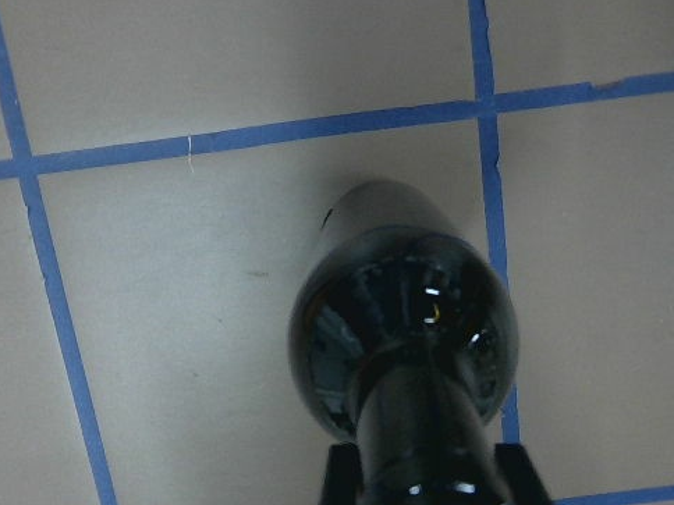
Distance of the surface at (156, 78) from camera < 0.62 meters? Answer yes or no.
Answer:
yes
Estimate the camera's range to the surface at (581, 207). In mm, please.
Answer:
The camera sees the surface at (581, 207) at a depth of 334 millimeters.
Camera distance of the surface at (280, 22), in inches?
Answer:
The distance from the camera to the surface at (280, 22) is 12.6 inches.
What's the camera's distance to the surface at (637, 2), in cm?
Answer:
The depth of the surface at (637, 2) is 30.8 centimeters.
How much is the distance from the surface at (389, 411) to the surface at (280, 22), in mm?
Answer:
Between the surface at (389, 411) and the surface at (280, 22), the distance is 232 millimeters.
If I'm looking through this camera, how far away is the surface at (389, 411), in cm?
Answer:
The z-distance from the camera to the surface at (389, 411) is 15.0 centimeters.
